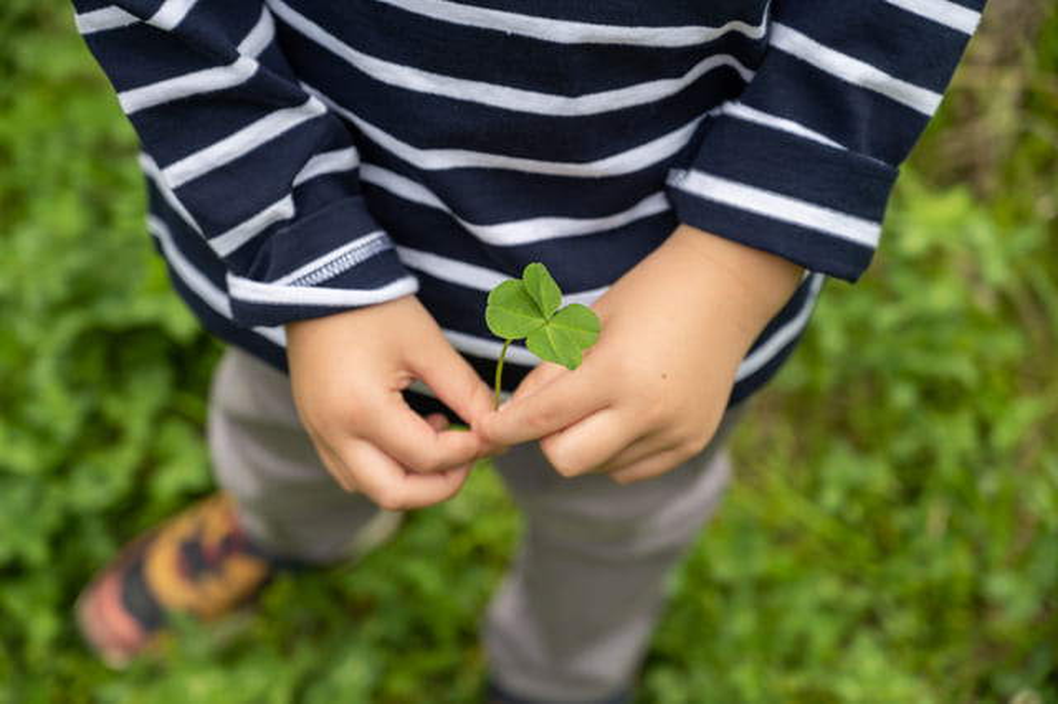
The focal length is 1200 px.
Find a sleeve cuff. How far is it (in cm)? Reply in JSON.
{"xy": [786, 195], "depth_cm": 44.7}
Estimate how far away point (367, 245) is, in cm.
45.5
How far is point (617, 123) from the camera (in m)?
0.458
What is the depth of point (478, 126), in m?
0.449
